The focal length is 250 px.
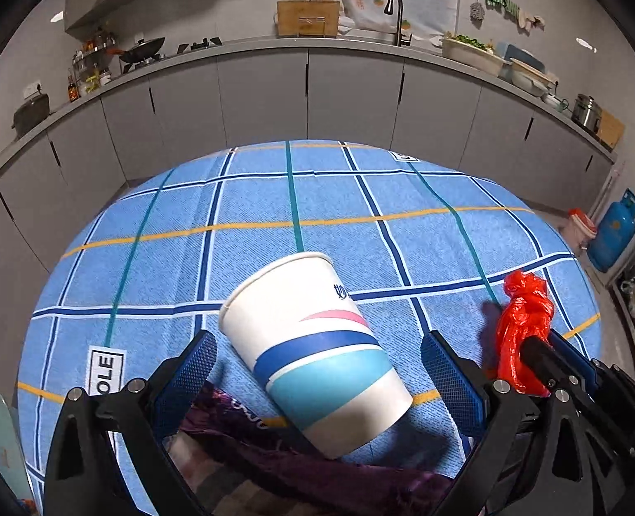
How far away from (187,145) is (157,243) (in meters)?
1.29

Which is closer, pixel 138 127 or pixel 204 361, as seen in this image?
pixel 204 361

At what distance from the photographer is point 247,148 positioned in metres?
0.32

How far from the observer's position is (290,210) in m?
0.23

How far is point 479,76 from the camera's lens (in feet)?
2.62

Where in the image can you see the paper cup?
(313,354)

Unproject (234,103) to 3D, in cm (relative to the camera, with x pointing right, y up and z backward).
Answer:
(-40.2, 74.7, -101.8)

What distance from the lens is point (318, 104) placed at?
3.393 ft

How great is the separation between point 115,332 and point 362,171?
29.5 centimetres

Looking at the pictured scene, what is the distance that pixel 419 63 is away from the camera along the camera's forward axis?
2.710ft

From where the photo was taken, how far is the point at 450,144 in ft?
3.68

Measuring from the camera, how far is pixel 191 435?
0.09m

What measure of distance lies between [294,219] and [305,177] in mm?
71

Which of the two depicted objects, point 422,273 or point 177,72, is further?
point 177,72

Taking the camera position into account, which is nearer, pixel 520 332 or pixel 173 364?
pixel 173 364

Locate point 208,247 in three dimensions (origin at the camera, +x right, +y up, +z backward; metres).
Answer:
(-0.090, 0.009, -0.198)

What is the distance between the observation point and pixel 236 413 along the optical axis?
107 mm

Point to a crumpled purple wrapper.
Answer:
[276,449]

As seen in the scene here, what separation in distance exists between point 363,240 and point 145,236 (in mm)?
203
